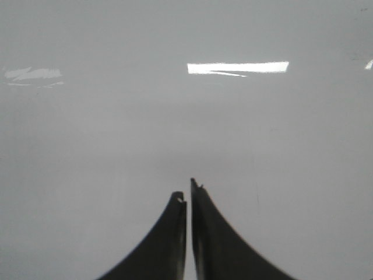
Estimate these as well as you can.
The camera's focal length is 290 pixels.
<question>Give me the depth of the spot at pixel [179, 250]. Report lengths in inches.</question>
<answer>2.9 inches</answer>
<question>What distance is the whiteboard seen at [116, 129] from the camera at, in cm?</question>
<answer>39.3 centimetres</answer>
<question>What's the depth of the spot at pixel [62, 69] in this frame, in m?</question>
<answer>0.387 metres</answer>
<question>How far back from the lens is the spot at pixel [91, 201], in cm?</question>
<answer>41.0 centimetres</answer>
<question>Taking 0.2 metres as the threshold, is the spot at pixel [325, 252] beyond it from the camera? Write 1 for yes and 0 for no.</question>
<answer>1</answer>
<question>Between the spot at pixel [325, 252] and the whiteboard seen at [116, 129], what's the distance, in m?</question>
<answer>0.325 metres</answer>
